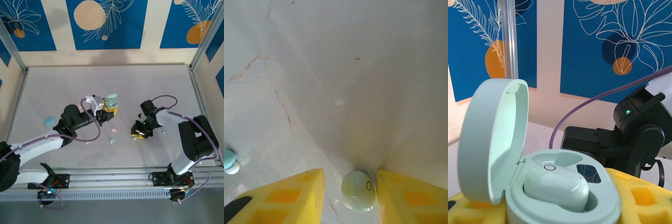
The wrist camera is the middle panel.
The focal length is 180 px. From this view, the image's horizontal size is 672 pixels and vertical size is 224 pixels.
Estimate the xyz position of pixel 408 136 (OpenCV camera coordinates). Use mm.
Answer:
(28, 10, 70)

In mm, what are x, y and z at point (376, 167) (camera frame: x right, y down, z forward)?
(20, 27, 88)

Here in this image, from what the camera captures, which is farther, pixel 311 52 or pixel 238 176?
pixel 238 176

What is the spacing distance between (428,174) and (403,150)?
0.01 metres

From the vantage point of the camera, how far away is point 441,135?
0.06 m

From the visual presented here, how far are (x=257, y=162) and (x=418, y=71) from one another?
14.3cm

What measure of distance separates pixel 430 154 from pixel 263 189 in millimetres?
65

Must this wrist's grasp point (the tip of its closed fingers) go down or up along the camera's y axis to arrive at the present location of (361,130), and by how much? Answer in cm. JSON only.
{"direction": "up", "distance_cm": 2.5}

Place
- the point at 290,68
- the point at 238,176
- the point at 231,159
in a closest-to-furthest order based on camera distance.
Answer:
the point at 290,68
the point at 231,159
the point at 238,176

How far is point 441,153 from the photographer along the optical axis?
0.217 ft

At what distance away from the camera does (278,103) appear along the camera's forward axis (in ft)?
0.33

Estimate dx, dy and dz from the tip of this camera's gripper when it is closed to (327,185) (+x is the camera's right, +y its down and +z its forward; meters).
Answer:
(-0.013, 0.014, 0.025)

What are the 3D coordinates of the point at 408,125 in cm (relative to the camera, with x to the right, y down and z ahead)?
(2.7, 0.5, 6.7)

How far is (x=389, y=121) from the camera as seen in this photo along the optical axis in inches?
2.78

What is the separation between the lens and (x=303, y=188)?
0.07 meters

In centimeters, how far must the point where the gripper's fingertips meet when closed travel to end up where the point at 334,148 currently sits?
1.7

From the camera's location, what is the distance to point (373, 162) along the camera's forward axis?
0.09 meters

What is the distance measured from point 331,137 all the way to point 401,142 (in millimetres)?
35

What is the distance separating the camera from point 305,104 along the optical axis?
90 mm

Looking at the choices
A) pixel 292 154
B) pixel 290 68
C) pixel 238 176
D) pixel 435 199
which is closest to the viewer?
pixel 435 199

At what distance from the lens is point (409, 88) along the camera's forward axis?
0.197ft

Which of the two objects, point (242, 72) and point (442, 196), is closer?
point (442, 196)

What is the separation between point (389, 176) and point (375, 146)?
0.01 meters

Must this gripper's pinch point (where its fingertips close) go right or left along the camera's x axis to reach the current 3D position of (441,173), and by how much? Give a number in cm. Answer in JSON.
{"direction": "right", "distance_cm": 3.5}

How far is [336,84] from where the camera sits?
7.4 centimetres

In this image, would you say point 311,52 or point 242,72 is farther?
point 242,72
